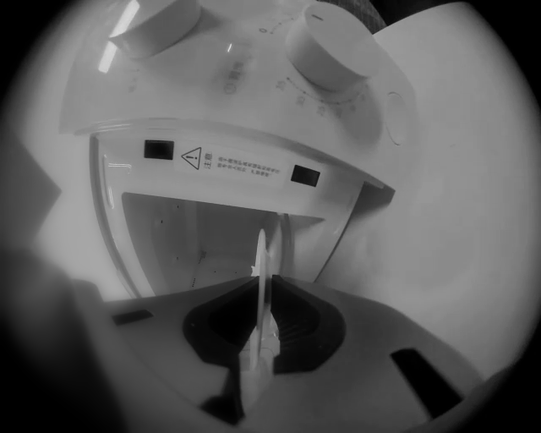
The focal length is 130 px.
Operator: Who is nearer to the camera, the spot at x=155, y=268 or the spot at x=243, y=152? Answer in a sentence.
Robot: Between the spot at x=155, y=268 and the spot at x=243, y=152, the one closer to the camera is the spot at x=243, y=152.
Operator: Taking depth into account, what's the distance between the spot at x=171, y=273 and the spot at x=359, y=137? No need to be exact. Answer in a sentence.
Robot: The vector from the spot at x=171, y=273 to the spot at x=359, y=137 has a length of 0.36 meters.
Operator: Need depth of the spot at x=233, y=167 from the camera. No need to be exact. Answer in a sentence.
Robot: The camera sees the spot at x=233, y=167 at a depth of 0.08 meters.
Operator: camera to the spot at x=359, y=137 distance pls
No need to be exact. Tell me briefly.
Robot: The depth of the spot at x=359, y=137 is 0.06 meters.
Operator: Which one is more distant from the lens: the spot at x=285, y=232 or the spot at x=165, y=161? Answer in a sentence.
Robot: When the spot at x=285, y=232 and the spot at x=165, y=161 are compared by camera distance, the farther is the spot at x=285, y=232.
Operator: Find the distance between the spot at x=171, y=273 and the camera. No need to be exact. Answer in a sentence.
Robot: The range from the camera to the spot at x=171, y=273 is 0.22 meters.
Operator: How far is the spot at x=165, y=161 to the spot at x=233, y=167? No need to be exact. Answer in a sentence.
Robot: Taking depth into account, the spot at x=165, y=161 and the spot at x=233, y=167 are 0.04 meters apart.
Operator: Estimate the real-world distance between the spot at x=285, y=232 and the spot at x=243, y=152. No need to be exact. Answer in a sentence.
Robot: In the real scene, the spot at x=285, y=232 and the spot at x=243, y=152 are separated by 0.13 meters, point to point.
